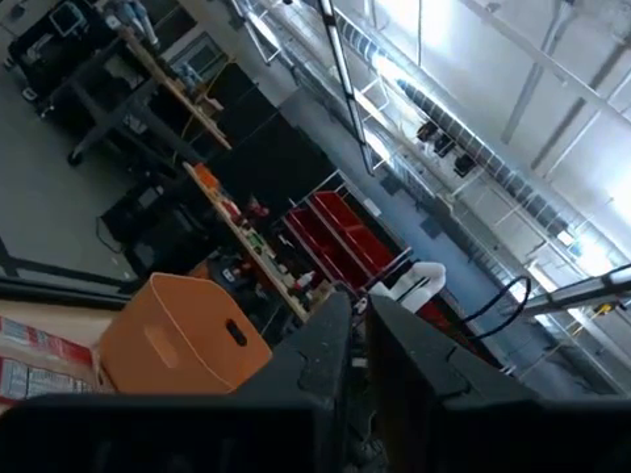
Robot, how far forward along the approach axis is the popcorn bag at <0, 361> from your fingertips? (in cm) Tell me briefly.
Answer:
The popcorn bag at <0, 361> is 24cm ahead.
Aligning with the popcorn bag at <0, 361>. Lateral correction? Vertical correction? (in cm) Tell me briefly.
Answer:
Move the gripper 32cm to the left and 19cm down.
